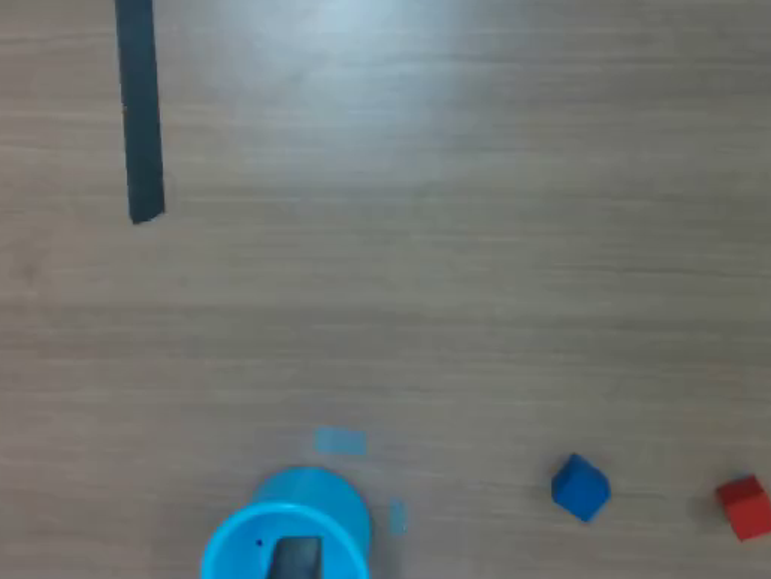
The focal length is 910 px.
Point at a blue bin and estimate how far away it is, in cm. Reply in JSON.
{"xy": [301, 501], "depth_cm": 53.5}
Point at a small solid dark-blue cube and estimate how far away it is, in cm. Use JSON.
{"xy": [580, 486], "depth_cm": 55.7}
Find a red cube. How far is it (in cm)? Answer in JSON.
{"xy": [746, 501], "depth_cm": 54.9}
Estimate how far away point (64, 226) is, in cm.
59.0
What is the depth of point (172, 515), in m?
0.62
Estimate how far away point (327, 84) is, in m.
0.56
